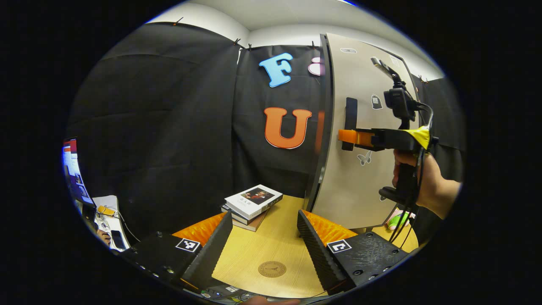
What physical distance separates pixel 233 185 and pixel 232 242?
673 mm

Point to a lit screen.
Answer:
(70, 169)

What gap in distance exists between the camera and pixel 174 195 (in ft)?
2.130

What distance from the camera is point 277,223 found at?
566 mm

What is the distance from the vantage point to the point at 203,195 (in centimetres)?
81.7

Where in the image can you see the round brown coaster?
(272,269)

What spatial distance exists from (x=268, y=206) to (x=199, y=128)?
640mm

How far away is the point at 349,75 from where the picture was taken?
0.294 meters

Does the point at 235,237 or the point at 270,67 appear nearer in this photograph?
the point at 235,237

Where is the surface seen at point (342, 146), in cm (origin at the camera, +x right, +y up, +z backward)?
(18.8, 2.3, -31.7)

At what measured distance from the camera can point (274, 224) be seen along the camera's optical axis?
1.811 ft

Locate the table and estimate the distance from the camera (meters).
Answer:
(271, 241), 0.441 meters

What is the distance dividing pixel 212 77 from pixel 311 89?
2.205 feet

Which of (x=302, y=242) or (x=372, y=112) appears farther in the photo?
(x=302, y=242)

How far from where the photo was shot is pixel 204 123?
0.747m

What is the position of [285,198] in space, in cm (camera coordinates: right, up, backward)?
(9.2, -31.6, -81.1)

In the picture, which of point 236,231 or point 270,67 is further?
point 270,67

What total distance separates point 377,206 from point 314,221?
16.59 inches

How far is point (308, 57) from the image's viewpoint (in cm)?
76.4

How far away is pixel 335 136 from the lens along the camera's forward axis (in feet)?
1.074
